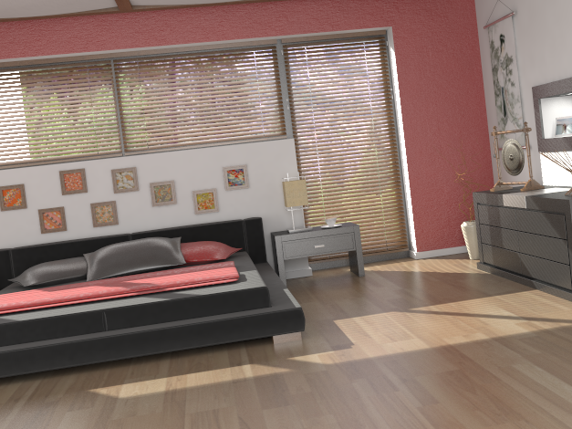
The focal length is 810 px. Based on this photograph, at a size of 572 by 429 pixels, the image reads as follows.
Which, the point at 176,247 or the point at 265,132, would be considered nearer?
the point at 176,247

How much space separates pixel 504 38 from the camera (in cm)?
656

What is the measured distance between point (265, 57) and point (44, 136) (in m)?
2.02

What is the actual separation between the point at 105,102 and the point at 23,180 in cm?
95

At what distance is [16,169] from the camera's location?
22.2 ft

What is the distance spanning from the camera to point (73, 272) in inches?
240

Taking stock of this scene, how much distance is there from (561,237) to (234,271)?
2.03 metres

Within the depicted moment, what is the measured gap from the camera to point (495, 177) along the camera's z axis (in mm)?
7233

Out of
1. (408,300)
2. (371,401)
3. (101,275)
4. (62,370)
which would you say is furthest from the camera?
(101,275)

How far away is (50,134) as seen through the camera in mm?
7034

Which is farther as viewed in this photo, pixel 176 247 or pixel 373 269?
pixel 373 269

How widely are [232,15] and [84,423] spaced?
4.30 meters

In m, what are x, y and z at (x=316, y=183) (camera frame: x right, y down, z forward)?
(0.27, -0.28, 7.31)

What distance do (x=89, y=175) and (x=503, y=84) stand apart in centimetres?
354

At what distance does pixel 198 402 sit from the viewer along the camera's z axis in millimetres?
3636

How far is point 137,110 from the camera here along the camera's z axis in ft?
23.5

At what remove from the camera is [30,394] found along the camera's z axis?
165 inches

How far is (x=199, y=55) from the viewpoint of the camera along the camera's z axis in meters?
7.18

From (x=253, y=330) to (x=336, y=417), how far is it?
1.44 m

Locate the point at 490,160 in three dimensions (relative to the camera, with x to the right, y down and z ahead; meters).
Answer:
(1.87, -0.50, 7.28)

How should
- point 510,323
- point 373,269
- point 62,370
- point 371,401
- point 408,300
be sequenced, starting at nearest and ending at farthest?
point 371,401 → point 510,323 → point 62,370 → point 408,300 → point 373,269

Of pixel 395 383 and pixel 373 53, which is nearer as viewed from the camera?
pixel 395 383

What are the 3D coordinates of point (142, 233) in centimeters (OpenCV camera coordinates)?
(-116, 15, 671)
